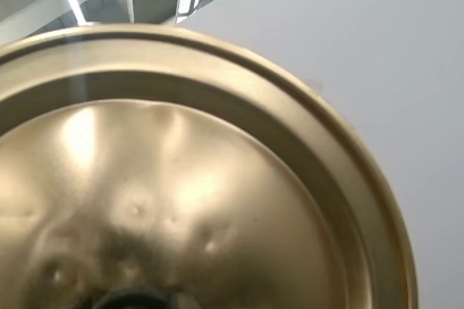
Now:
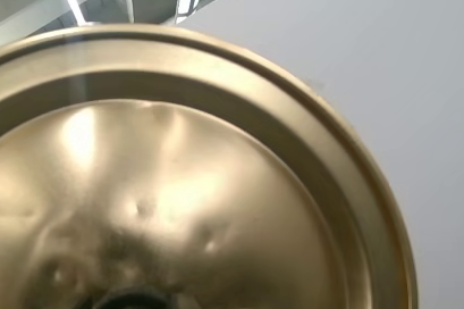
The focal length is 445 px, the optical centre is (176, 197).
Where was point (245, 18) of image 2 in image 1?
[245, 17]
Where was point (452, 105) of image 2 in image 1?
[452, 104]
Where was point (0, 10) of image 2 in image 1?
[1, 10]
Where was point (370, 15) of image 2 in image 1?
[371, 14]
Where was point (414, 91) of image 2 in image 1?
[415, 90]
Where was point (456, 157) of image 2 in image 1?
[457, 156]
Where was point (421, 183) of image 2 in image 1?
[422, 182]
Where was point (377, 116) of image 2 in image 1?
[377, 115]
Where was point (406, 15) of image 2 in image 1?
[407, 14]
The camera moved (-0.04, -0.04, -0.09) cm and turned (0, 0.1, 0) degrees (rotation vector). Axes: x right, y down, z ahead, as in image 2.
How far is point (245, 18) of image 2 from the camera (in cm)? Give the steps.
In image 1: (245, 17)
Lens distortion: small
With the camera's turn undone = (245, 17) rotated by (0, -0.1, 0) degrees = (244, 17)
Parallax in x = 244 − 245 = -1 px, too small to triangulate
Depth ≈ 42.3 cm
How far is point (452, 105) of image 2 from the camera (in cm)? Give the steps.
In image 1: (452, 104)
Lens distortion: small
With the camera's turn undone = (452, 104) rotated by (0, -0.1, 0) degrees = (451, 104)
Parallax in x = 451 − 452 = -1 px, too small to triangulate
Depth ≈ 38.1 cm
